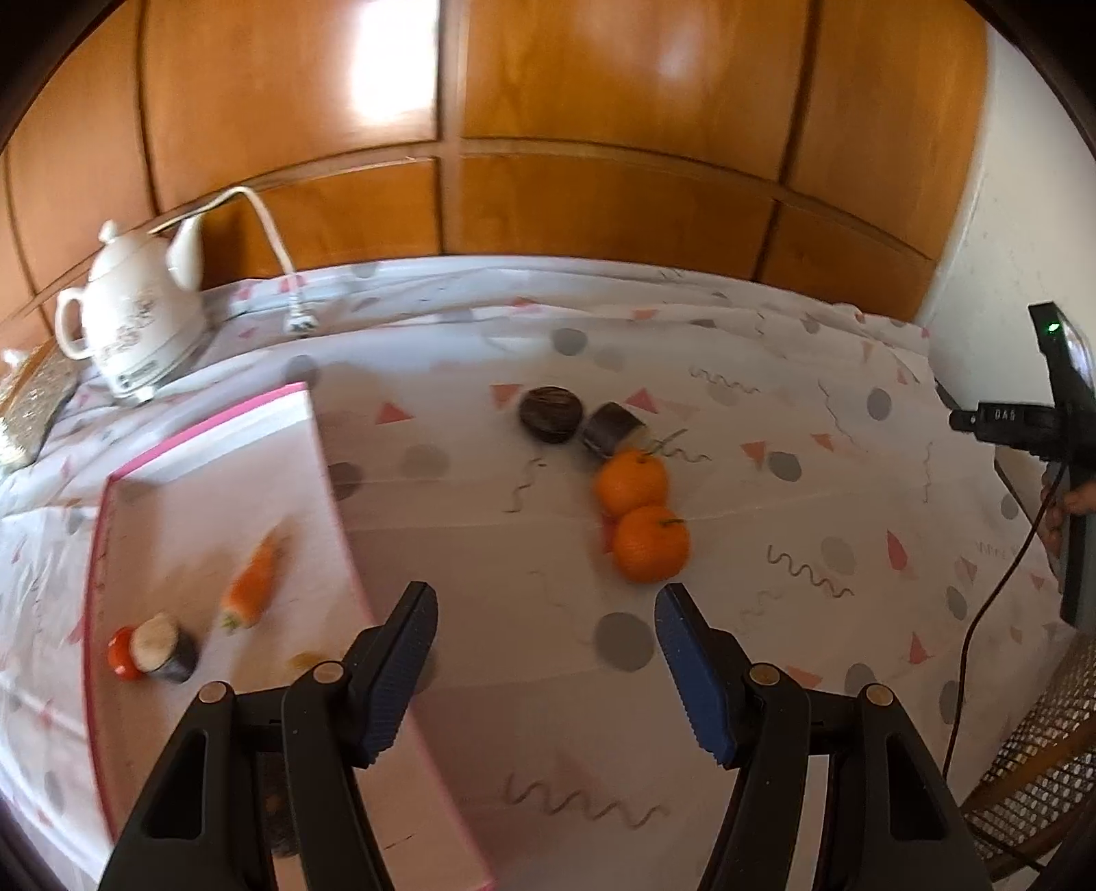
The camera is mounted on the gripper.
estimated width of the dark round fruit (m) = 0.042
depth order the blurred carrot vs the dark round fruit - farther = dark round fruit
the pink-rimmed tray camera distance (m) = 0.225
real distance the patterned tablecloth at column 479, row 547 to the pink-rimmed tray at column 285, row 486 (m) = 0.130
